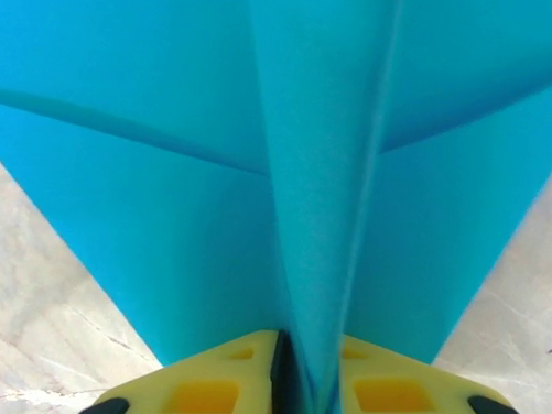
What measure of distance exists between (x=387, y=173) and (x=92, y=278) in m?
0.064

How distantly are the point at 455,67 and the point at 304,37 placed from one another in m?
0.025

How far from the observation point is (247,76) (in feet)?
0.236

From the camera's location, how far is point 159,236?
8.5 centimetres

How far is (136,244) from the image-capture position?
0.282ft

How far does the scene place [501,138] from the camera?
72mm

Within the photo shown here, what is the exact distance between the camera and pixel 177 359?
95mm

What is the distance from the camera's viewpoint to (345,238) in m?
0.080

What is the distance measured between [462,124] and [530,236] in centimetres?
2.6

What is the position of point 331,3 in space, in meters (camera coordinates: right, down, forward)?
(0.009, -0.032, 0.066)

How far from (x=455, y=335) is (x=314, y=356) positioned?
0.104ft

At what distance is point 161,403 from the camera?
6.6cm

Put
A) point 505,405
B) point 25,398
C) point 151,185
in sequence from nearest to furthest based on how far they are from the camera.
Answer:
point 505,405, point 151,185, point 25,398

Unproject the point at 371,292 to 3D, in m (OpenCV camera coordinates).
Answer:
(0.019, 0.017, 0.086)

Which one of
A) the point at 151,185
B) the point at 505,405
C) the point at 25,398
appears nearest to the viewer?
the point at 505,405

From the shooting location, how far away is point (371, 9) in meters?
0.066

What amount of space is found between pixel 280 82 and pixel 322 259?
0.033 metres

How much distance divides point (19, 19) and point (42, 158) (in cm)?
2.4

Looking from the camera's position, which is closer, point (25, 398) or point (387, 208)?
point (387, 208)

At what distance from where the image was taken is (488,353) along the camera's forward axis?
9.0cm

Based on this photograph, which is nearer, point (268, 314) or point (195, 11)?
point (195, 11)

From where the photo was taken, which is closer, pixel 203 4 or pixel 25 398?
pixel 203 4

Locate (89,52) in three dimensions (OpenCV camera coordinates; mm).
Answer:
(-31, -26, 72)
